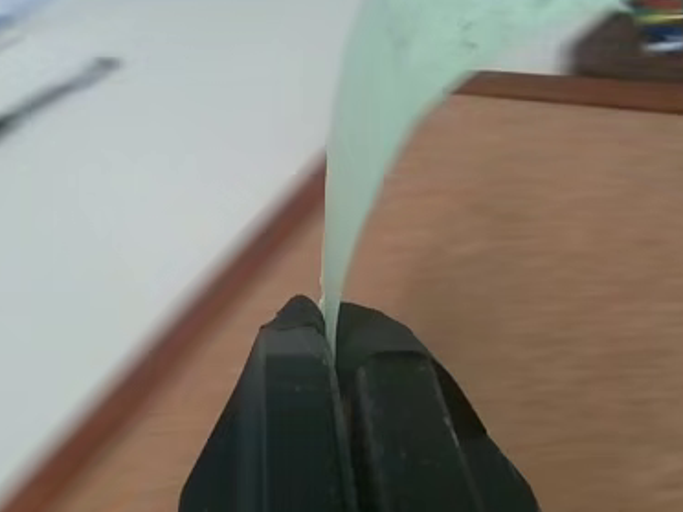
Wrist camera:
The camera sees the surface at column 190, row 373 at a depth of 9.1 in.
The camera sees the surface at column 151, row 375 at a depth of 9.1 in.
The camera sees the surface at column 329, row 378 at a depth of 2.8 in.
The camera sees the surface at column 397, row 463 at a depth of 2.5 in.
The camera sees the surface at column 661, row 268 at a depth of 9.0 in.
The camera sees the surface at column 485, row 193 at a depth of 10.8 in.
